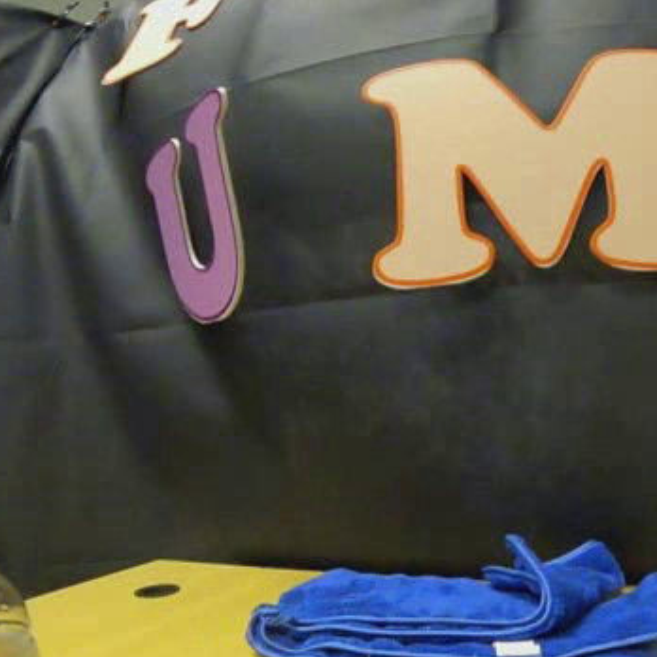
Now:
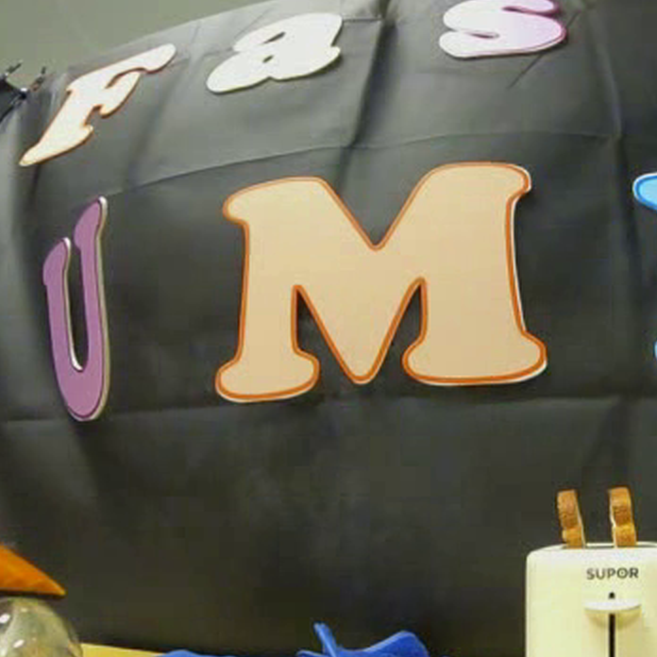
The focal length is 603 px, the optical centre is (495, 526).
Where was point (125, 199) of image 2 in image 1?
[240, 92]
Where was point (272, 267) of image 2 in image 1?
[429, 147]
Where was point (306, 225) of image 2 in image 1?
[463, 105]
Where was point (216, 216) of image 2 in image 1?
[351, 102]
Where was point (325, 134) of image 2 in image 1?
[462, 23]
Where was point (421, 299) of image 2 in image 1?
[605, 180]
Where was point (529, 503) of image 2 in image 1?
out of view
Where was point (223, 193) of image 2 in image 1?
[357, 79]
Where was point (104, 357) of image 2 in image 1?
[235, 252]
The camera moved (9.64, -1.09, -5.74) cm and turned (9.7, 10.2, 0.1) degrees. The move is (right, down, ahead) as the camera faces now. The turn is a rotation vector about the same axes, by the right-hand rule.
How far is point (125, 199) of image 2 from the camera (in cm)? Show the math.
In image 1: (240, 92)
Lens distortion: too large to triangulate
Estimated depth: about 64.7 cm
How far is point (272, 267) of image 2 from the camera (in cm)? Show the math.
In image 1: (429, 147)
Lens distortion: too large to triangulate
Estimated depth: about 63.5 cm
